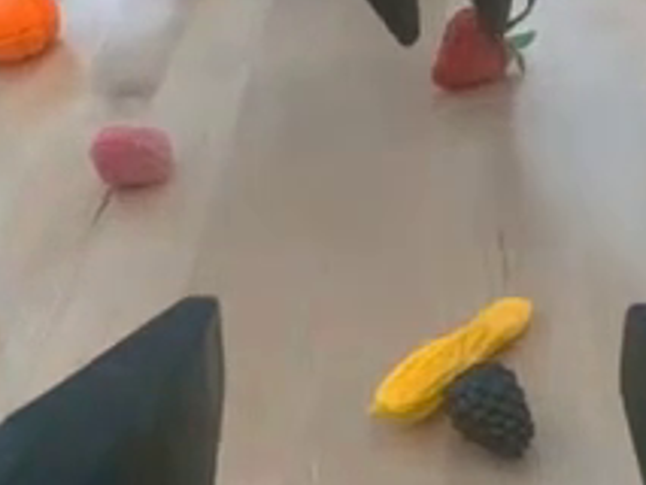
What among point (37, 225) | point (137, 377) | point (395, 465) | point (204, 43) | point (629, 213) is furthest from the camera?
point (204, 43)

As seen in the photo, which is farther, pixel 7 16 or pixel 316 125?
pixel 7 16

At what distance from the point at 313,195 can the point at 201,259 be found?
5.2 cm

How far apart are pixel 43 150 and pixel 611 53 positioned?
265mm

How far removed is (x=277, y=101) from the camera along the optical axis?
17.99 inches

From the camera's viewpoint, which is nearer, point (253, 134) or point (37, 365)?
point (37, 365)

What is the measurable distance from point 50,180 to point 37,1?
14.7cm

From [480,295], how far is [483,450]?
64mm

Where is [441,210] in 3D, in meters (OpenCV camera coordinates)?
(0.045, -0.012, 0.371)

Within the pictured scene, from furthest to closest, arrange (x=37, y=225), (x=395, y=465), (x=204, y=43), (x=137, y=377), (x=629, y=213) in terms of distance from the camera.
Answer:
(x=204, y=43) → (x=37, y=225) → (x=629, y=213) → (x=395, y=465) → (x=137, y=377)

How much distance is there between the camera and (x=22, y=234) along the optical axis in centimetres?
41.7

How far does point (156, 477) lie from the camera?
0.270 feet

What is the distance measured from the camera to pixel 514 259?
0.342m

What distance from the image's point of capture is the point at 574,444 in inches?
11.00

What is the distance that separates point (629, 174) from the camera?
14.27 inches

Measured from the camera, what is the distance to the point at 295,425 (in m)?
0.308

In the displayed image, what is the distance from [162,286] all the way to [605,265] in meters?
0.160

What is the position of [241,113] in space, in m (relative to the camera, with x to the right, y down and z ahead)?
(-0.038, -0.060, 0.455)

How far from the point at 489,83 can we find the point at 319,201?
9.9 cm

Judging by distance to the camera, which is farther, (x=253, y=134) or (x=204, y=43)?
(x=204, y=43)

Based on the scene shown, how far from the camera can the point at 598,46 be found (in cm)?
43.3

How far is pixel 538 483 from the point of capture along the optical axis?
0.273 metres

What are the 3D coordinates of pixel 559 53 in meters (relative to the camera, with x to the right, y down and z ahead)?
(0.106, -0.085, 0.438)
